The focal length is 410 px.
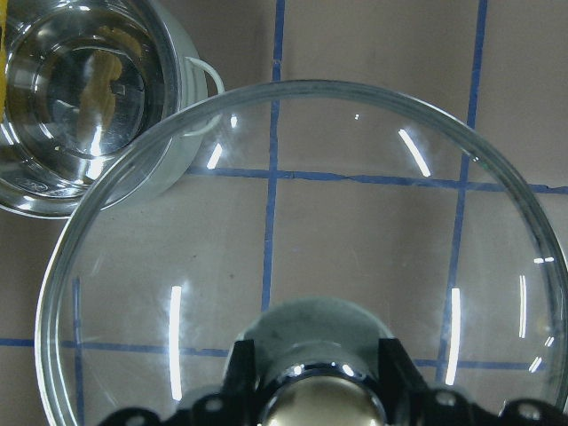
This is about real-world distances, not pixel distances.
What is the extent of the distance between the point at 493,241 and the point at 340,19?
0.33 m

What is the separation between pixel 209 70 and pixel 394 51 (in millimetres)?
237

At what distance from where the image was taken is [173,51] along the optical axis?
0.36 metres

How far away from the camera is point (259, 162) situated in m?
0.51

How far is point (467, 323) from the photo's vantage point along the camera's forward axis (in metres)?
0.54

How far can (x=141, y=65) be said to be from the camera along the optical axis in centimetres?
44.8

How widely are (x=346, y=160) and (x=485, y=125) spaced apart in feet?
0.57

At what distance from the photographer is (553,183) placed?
1.669 ft

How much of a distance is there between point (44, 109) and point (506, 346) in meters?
0.64

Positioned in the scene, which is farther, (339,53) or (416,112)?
(339,53)

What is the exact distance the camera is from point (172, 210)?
1.685 ft

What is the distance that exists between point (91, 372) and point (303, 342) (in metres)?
0.51

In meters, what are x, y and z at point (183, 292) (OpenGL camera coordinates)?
(-0.137, -0.106, -0.528)

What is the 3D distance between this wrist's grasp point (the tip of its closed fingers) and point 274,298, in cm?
37.5

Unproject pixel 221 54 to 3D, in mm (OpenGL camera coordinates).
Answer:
(-81, 184, -486)

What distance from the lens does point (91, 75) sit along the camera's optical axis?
1.495ft

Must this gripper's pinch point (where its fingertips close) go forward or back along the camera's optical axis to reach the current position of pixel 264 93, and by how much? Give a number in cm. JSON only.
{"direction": "forward", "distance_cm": 3.2}

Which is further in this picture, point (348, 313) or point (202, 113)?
point (202, 113)

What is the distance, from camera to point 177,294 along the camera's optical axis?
20.83 inches

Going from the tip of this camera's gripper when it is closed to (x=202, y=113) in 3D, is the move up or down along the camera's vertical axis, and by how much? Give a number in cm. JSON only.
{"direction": "up", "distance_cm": 10.5}

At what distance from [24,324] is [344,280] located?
42.3 cm

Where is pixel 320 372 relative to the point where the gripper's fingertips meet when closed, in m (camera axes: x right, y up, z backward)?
(-0.001, 0.009, 0.030)

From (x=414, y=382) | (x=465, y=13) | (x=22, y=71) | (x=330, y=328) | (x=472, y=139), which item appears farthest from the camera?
(x=465, y=13)

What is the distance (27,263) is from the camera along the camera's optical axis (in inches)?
20.63

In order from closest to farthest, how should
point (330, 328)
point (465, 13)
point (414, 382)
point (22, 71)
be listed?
point (414, 382) < point (330, 328) < point (22, 71) < point (465, 13)

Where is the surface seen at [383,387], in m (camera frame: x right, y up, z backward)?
(0.034, -0.064, -0.147)
